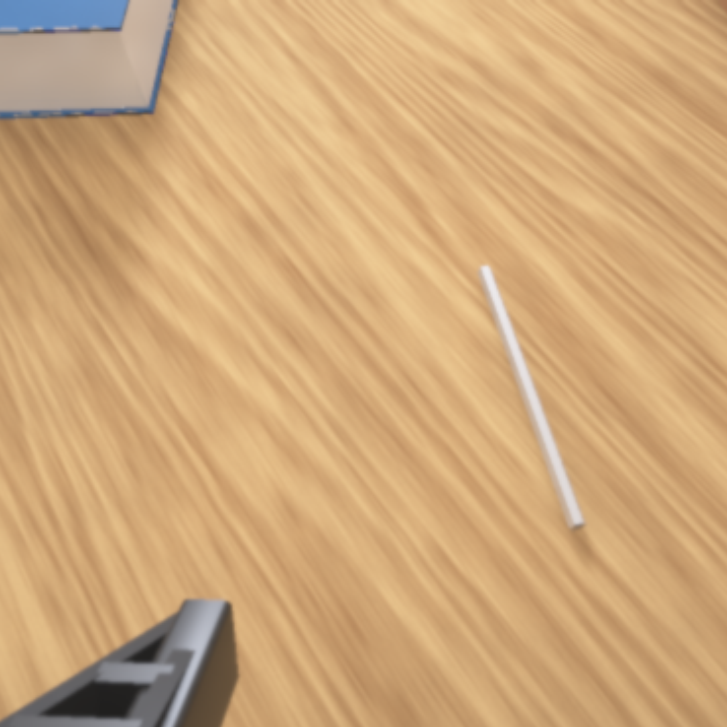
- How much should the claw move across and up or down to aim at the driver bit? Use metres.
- 0.009 m right and 0.000 m up
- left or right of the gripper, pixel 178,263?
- Left
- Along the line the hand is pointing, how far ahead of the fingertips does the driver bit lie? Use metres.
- About 0.075 m
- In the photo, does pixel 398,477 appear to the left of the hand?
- Yes
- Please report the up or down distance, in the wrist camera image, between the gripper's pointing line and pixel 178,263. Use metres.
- 0.022 m up
